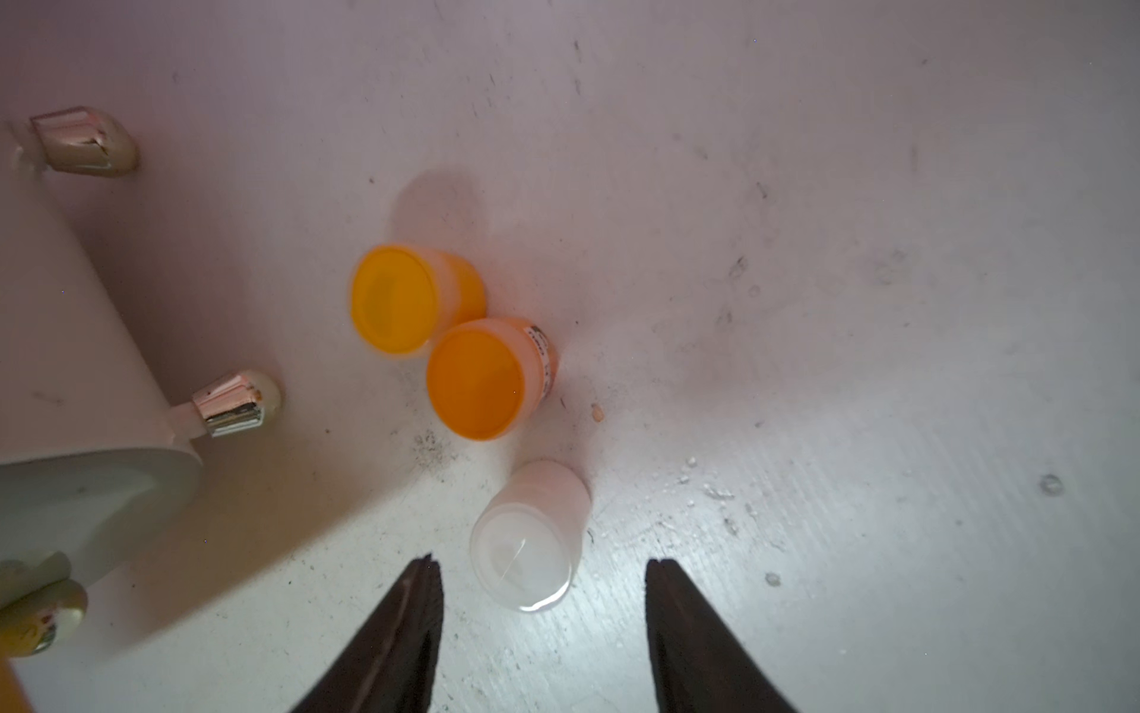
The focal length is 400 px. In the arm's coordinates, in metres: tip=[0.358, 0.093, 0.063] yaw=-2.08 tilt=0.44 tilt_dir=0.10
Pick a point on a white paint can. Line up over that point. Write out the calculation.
White paint can: pixel (524, 542)
Going straight down, the gripper lands at: (576, 523)
Gap right in the image ≈ -0.015 m
Gap up in the image ≈ -0.005 m
Image right, in the arm's axes = (cos(yaw), sin(yaw)) = (cos(-2.08), sin(-2.08)) = (-0.487, -0.873)
Image up, in the arm's axes = (-sin(yaw), cos(yaw)) = (0.873, -0.487)
Move = gap right × image right + gap up × image up = -0.015 × (-0.487, -0.873) + (-0.005) × (0.873, -0.487) = (0.003, 0.016) m
New position = tip + move = (0.358, 0.093) + (0.003, 0.016) = (0.361, 0.109) m
Length of the move = √(0.003² + 0.016²) = 0.016 m
Lined up already (within 0.02 m)? 0.016 < 0.02, so yes
